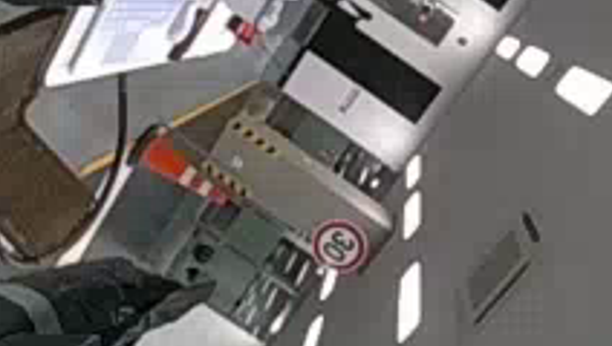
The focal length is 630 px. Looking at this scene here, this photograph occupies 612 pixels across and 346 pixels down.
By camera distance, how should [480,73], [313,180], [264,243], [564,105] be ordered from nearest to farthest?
[564,105] → [313,180] → [480,73] → [264,243]

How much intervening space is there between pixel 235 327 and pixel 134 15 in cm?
1030.2

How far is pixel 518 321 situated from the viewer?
354.3 centimetres

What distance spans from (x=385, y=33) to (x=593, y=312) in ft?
23.101

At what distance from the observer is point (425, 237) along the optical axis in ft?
20.983

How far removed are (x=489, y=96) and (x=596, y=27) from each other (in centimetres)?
219.6

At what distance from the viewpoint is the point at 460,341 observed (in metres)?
4.077

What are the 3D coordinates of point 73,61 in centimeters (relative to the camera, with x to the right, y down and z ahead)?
(-41.7, -20.1, 113.5)

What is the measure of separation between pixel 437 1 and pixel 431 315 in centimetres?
579.2

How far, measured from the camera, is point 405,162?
979.4 cm

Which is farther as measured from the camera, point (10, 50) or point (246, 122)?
point (246, 122)

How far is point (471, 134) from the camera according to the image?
7.357 m

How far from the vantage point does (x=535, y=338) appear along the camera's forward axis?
325.7cm

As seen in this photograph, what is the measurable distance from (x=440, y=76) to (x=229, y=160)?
3.540 metres

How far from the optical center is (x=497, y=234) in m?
4.643

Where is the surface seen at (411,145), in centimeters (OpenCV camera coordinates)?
(165.6, -43.1, 973.5)

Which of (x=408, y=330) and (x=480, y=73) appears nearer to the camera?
(x=408, y=330)

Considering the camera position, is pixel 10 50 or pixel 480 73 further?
pixel 480 73

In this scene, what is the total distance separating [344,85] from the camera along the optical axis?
9.656m

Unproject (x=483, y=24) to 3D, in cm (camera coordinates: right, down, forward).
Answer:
(265.3, -222.2, 921.4)

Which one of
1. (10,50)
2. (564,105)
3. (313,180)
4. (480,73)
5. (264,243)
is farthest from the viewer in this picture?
(264,243)

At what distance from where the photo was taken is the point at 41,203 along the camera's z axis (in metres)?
1.735

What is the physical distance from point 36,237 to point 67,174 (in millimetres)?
223
